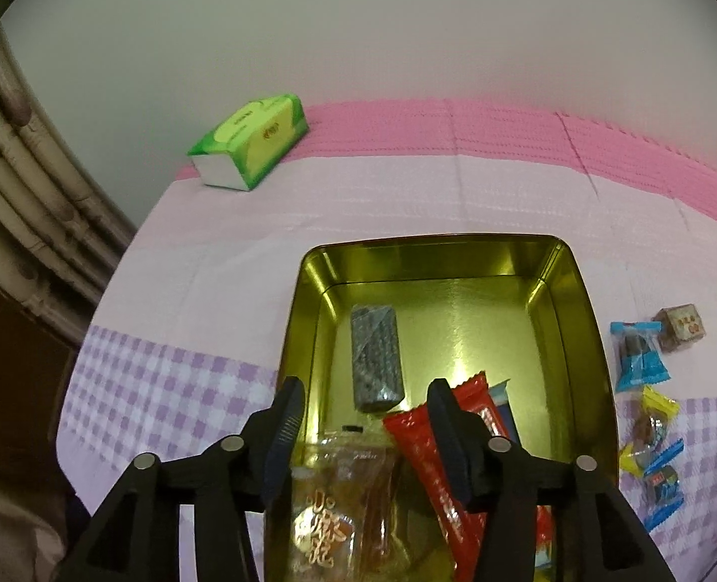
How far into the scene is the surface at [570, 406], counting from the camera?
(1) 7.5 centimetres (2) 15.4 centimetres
(2)

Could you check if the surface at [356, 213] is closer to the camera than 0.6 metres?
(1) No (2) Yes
(2)

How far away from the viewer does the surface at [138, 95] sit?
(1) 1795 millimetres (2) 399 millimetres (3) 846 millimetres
(2)

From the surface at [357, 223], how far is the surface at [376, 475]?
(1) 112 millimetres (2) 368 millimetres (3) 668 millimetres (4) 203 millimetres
(4)

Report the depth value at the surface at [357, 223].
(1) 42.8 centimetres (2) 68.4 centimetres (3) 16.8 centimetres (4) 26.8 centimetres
(4)

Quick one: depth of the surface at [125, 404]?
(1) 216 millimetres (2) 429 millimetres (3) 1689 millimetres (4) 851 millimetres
(1)

